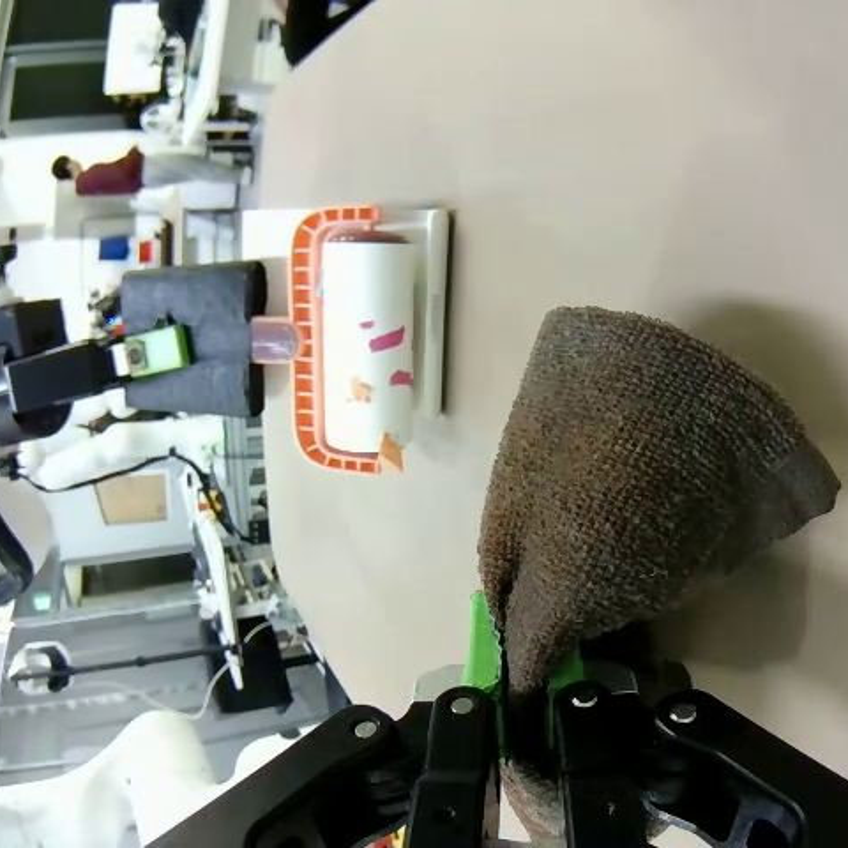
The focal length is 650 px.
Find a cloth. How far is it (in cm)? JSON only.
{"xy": [652, 467], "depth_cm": 11.4}
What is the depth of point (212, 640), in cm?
235.6
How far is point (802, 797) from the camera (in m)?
0.07
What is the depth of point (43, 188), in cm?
395.4
